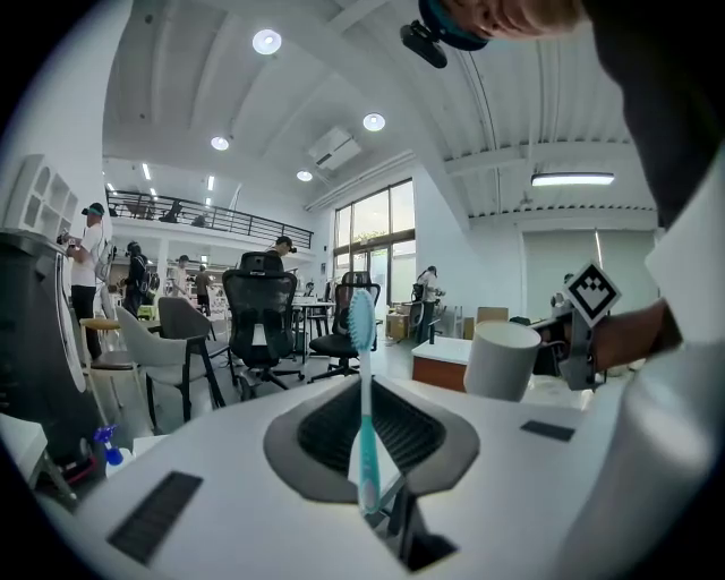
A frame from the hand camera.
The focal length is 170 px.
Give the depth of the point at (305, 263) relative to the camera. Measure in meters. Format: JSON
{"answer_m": 6.65}
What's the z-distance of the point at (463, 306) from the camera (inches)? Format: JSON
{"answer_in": 129}
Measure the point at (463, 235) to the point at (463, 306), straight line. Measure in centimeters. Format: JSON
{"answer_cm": 155}
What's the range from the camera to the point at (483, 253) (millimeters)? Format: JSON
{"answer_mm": 3085}
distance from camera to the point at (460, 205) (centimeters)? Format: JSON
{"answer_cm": 241}
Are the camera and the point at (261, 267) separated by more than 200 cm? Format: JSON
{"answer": false}
